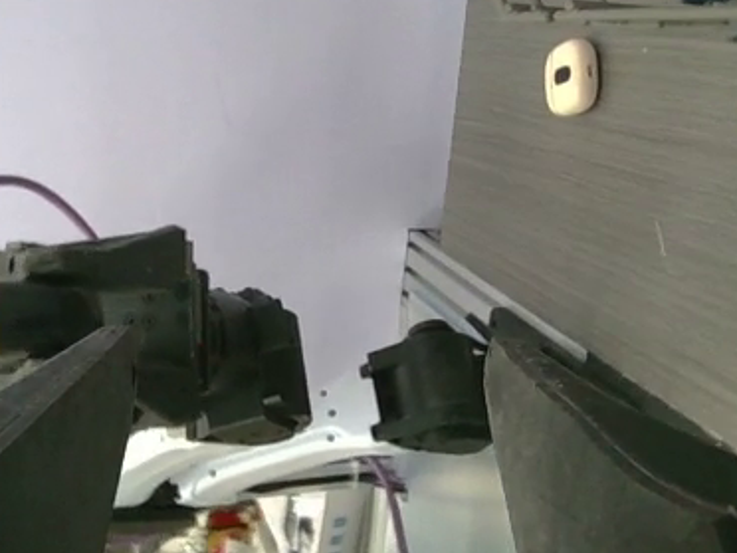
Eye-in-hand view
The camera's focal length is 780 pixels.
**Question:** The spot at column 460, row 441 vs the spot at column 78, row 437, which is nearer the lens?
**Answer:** the spot at column 78, row 437

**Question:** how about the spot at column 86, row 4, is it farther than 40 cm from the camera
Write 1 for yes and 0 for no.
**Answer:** 1

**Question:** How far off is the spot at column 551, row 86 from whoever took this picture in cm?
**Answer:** 57.1 cm

